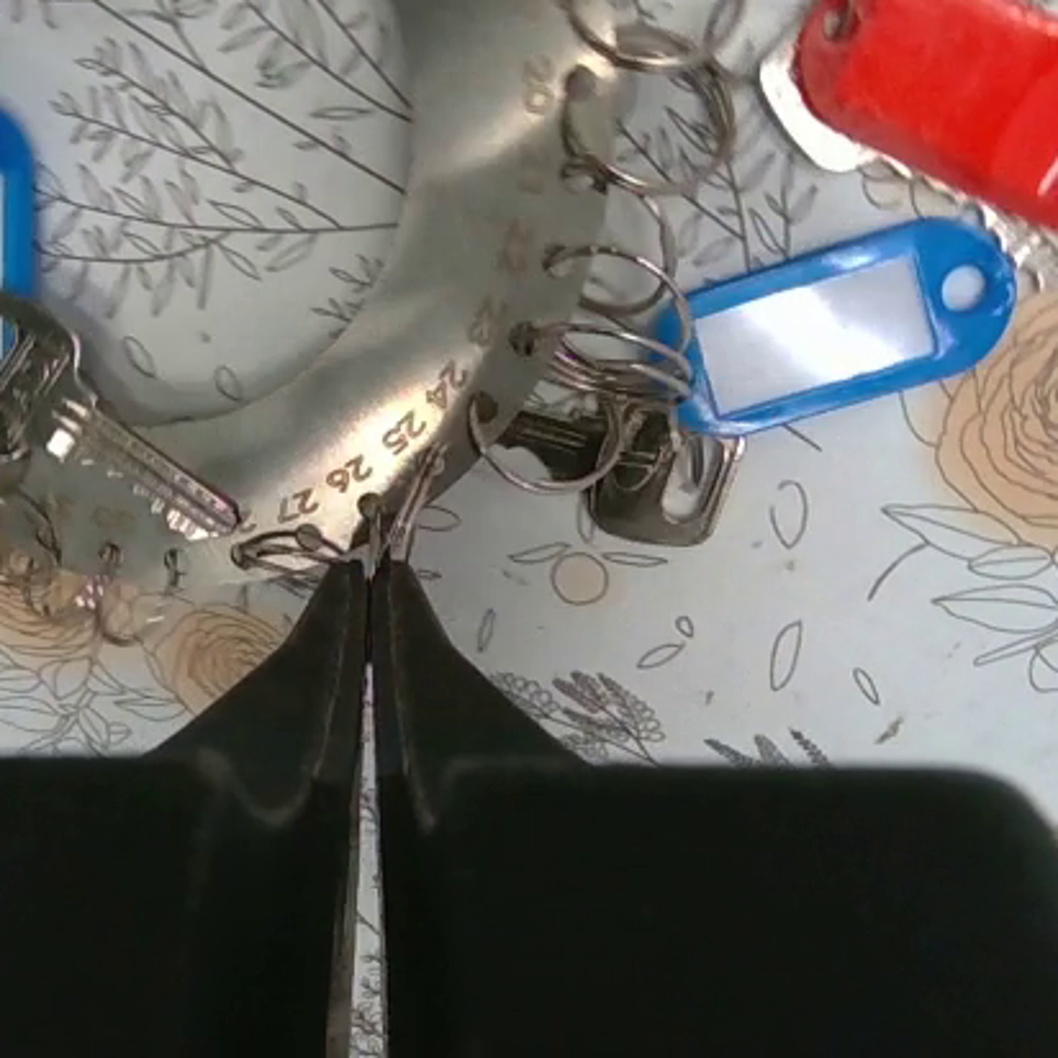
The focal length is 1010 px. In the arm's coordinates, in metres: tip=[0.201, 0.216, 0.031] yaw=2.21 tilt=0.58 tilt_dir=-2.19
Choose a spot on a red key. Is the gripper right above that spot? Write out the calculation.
Red key: at (966, 83)
Going straight down, the gripper lands at: (388, 548)
Error right in the picture ≈ 0.073 m
Error up in the picture ≈ 0.069 m
Picture right, in the arm's axes = (cos(yaw), sin(yaw)) = (cos(2.21), sin(2.21)) = (-0.597, 0.803)
Picture up, in the arm's axes = (-sin(yaw), cos(yaw)) = (-0.803, -0.597)
Move = error right × picture right + error up × picture up = 0.073 × (-0.597, 0.803) + 0.069 × (-0.803, -0.597) = (-0.099, 0.017) m
Goal = tip + move = (0.201, 0.216) + (-0.099, 0.017) = (0.102, 0.233) m
Distance to move = √((-0.099)² + 0.017²) = 0.100 m
Lined up (within 0.02 m)? 0.100 ≥ 0.02, so no
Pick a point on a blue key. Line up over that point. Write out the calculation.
Blue key: at (830, 340)
Going straight down, the gripper lands at: (388, 548)
Error right in the picture ≈ 0.062 m
Error up in the picture ≈ 0.035 m
Picture right, in the arm's axes = (cos(yaw), sin(yaw)) = (cos(2.21), sin(2.21)) = (-0.597, 0.803)
Picture up, in the arm's axes = (-sin(yaw), cos(yaw)) = (-0.803, -0.597)
Move = error right × picture right + error up × picture up = 0.062 × (-0.597, 0.803) + 0.035 × (-0.803, -0.597) = (-0.065, 0.029) m
Goal = tip + move = (0.201, 0.216) + (-0.065, 0.029) = (0.136, 0.245) m
Distance to move = √((-0.065)² + 0.029²) = 0.071 m
Lined up before the move (within 0.02 m)? 0.071 ≥ 0.02, so no
